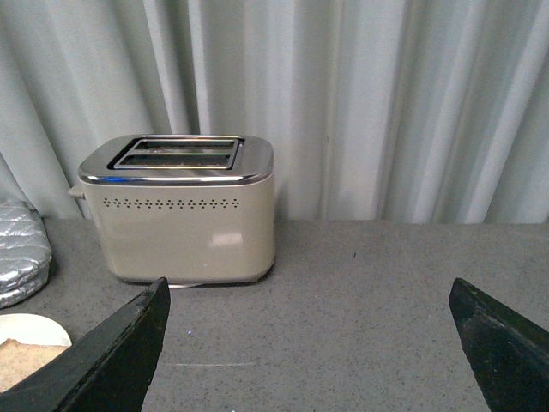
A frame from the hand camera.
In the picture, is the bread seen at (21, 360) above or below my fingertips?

below

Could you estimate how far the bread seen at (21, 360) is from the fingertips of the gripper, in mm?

440

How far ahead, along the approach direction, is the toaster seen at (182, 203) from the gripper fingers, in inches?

11.4

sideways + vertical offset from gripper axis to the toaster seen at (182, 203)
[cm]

left 12.3; down 13.3

